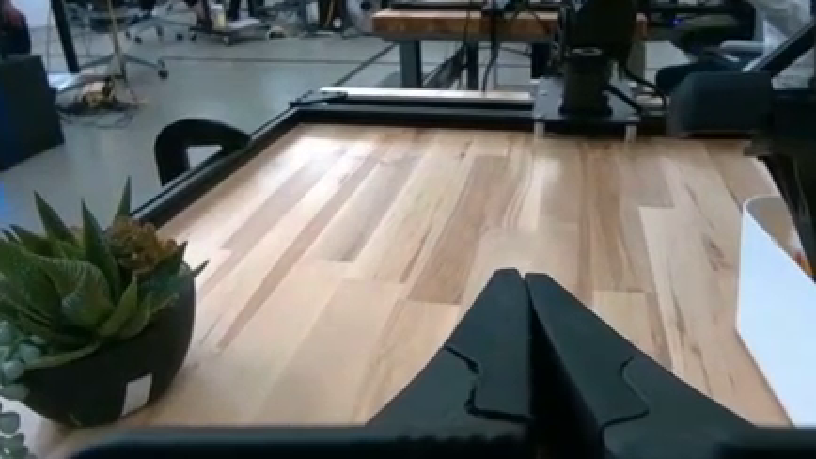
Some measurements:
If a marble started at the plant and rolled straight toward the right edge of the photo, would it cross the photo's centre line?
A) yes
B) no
A
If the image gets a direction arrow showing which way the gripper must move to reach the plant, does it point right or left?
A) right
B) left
B
